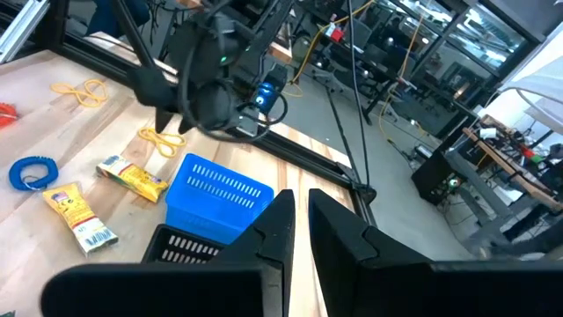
Query: The camera defines the axes x forward, y left, z up. What's the position of the packet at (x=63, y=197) relative to it in mm?
Result: (327, 250, -48)
